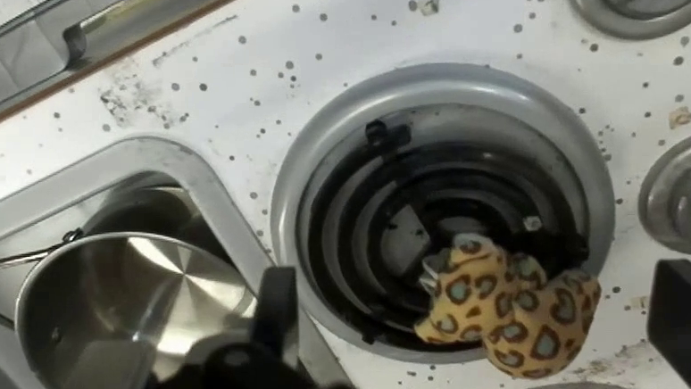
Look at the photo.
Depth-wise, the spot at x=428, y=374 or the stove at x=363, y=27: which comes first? The stove at x=363, y=27, by the look of it.
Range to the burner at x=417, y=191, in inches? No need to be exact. That's 10 inches.
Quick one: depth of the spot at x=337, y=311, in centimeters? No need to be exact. It's 27 centimeters away.
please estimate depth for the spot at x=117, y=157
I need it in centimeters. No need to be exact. Depth: 26 centimeters.
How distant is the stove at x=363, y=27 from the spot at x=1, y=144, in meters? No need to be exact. Around 0.15 meters, point to point.
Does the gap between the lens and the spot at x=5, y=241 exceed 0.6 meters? No.
